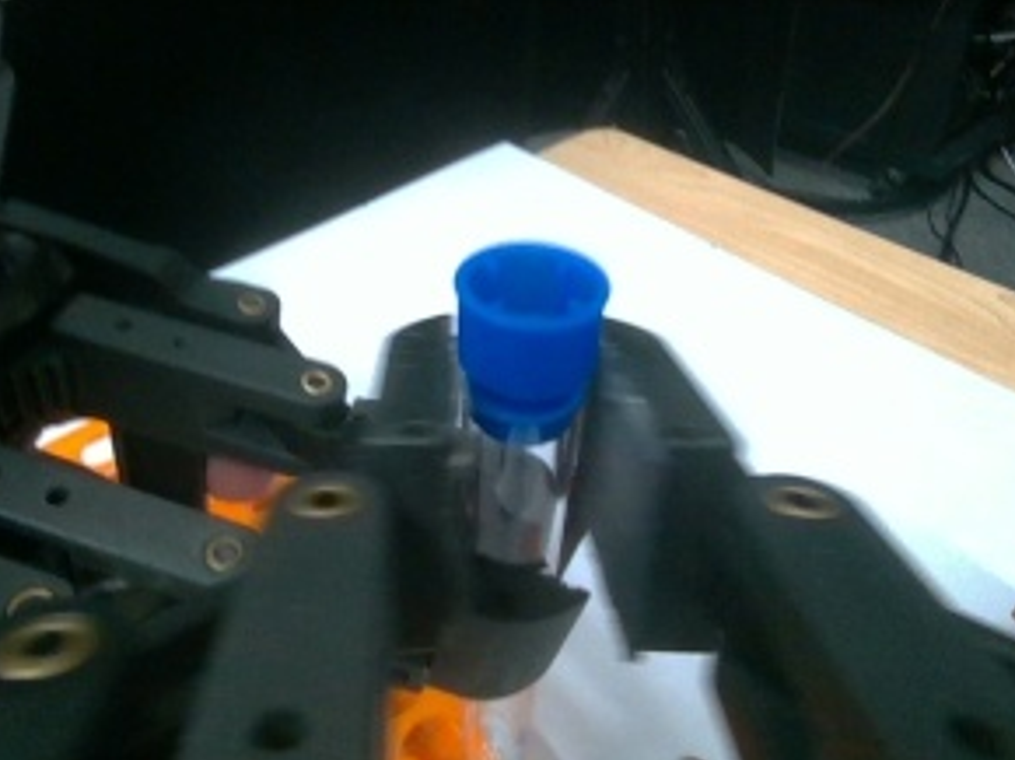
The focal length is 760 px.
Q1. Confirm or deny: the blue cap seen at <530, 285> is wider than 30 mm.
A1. No.

